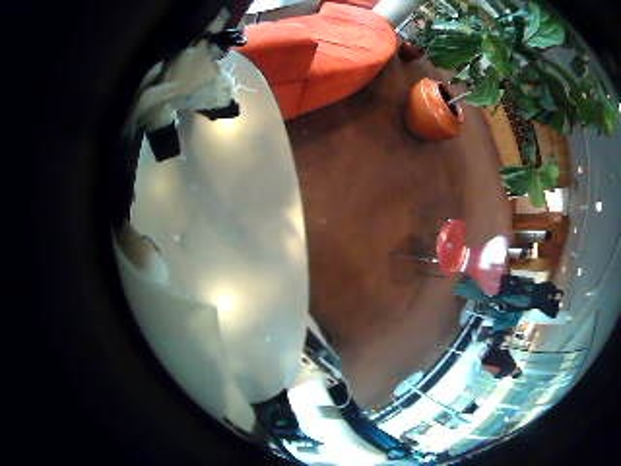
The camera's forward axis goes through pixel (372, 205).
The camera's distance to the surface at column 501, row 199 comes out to 133.5 inches.
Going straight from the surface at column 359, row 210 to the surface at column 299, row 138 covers 27.3 inches.
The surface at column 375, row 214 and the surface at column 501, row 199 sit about 172.2 inches from each other.
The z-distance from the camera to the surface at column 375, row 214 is 46.6 inches.
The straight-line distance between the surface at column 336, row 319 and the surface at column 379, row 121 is 70.1 inches.
